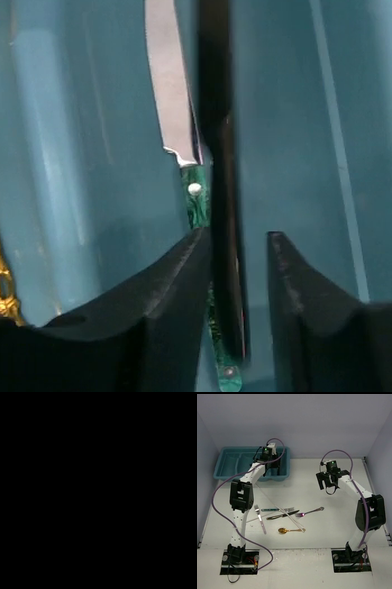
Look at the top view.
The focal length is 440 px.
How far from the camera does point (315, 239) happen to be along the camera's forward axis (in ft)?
0.693

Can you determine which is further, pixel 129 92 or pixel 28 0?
pixel 129 92

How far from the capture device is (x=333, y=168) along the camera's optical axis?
194 mm

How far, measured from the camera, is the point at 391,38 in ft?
0.496

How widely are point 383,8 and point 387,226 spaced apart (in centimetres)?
8.3

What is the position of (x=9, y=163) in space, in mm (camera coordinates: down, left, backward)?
(-15, 84, -211)

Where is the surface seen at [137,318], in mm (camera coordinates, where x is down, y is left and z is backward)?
(21, 10, -76)

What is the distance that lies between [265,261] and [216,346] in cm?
4.8

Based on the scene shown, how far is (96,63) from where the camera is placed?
0.203 m

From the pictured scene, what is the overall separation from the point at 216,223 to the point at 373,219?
7.6cm

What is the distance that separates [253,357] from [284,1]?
176 millimetres

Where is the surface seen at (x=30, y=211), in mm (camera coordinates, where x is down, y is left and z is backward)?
(7, 75, -212)

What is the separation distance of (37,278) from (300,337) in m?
0.175

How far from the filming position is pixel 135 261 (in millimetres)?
211

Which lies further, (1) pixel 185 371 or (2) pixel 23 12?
(2) pixel 23 12

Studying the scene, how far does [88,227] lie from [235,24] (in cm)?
13.2

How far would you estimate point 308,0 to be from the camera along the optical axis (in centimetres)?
19.2

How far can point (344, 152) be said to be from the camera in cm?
18.6

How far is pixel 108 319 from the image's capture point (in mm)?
76

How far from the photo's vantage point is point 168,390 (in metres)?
0.091

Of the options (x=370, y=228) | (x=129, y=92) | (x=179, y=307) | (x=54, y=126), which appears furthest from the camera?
(x=129, y=92)

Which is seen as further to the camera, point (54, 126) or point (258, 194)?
point (258, 194)

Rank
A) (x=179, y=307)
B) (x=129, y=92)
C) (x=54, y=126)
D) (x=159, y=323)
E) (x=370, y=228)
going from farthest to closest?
(x=129, y=92), (x=370, y=228), (x=54, y=126), (x=179, y=307), (x=159, y=323)
